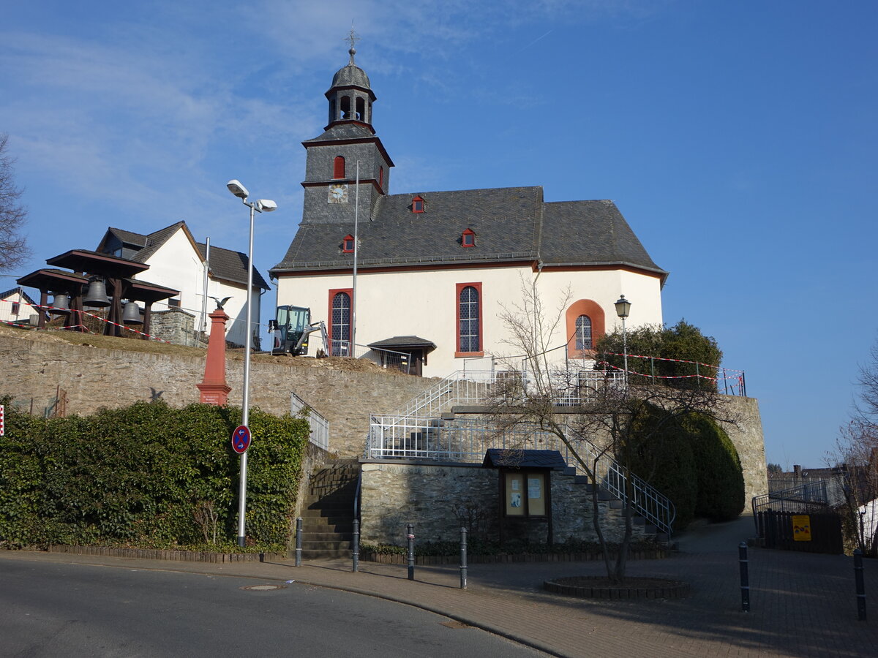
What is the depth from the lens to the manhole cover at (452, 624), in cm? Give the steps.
Edges: (440, 622), (468, 626)
True size across the line of sight ≈ 32.7 cm
Apparent size = √((468 − 440)² + (626 − 622)²) = 28 px
Focal length ≈ 800 px
Depth = focal length × true size / apparent size = 800 × 32.7 / 28 = 934.3 cm
